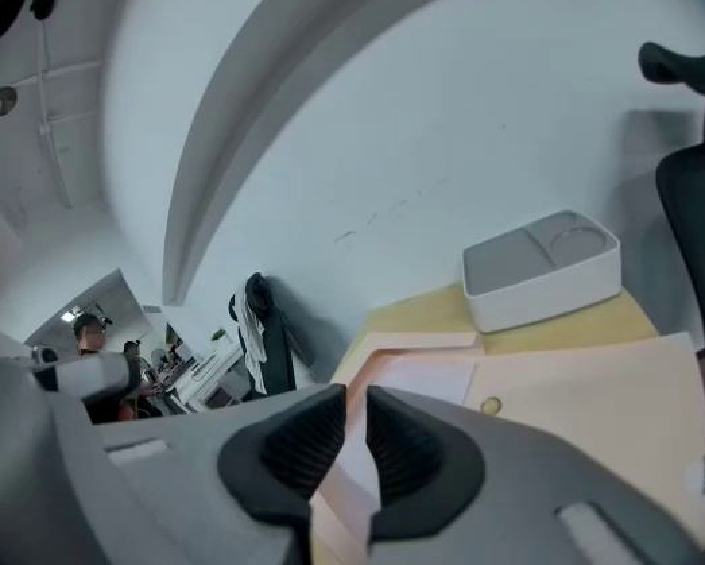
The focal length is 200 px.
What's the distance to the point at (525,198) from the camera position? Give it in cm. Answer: 34.4 cm
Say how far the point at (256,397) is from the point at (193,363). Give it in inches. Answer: 113.3 in
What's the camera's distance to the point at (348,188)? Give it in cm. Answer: 51.5 cm
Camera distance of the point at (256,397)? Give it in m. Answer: 0.854 m
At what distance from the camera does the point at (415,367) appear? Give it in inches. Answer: 14.1 in
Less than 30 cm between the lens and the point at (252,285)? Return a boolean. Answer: false
